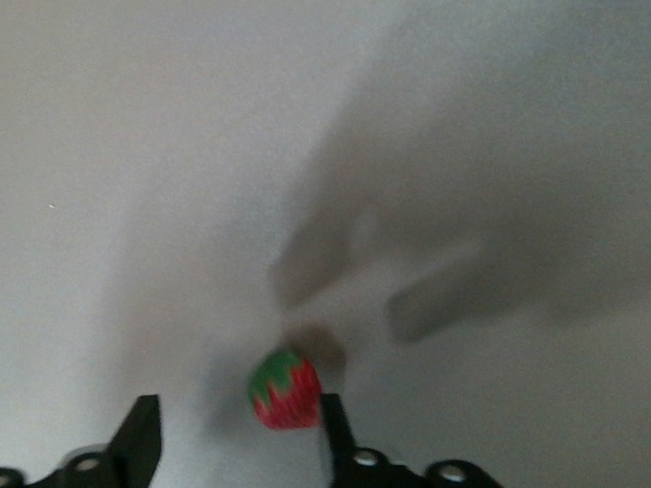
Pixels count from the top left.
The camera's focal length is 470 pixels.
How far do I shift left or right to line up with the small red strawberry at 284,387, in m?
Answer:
0.016 m to the right or so.
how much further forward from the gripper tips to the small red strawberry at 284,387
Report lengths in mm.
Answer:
12 mm along the approach axis.
